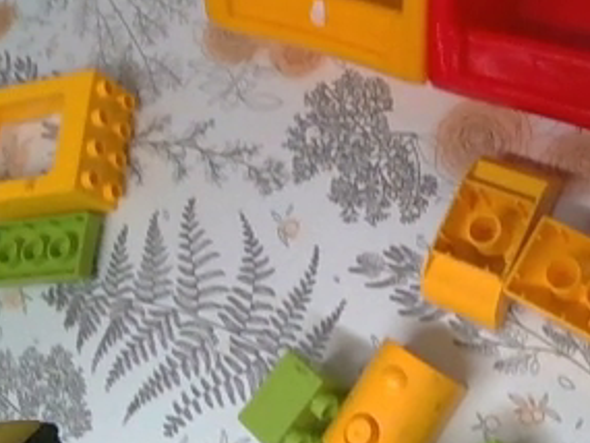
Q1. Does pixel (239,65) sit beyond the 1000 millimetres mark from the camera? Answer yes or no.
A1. no

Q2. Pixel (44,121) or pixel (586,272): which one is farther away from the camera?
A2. pixel (44,121)

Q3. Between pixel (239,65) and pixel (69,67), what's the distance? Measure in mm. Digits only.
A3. 111

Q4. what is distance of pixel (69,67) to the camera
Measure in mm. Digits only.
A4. 456

